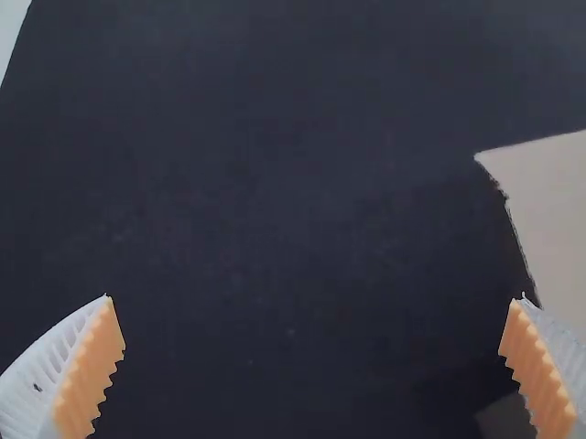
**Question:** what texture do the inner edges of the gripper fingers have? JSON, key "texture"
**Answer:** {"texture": "ridged, like saw teeth"}

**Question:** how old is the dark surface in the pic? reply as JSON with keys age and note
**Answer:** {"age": null, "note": "can't tell age from a photo"}

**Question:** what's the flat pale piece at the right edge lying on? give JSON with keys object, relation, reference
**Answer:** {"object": "flat pale piece", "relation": "on", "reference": "dark surface"}

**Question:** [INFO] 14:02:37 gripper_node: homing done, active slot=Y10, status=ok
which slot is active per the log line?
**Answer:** Y10

**Question:** From the camera's viewpoint, is the point at (184,346) closer in than the spot at (549,206)?
**Answer:** No.

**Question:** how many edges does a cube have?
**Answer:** 12 edges

**Question:** Need depth of the point at (63,330) from the camera. Measure in cm. Leave out the unit.
**Answer:** 11.1

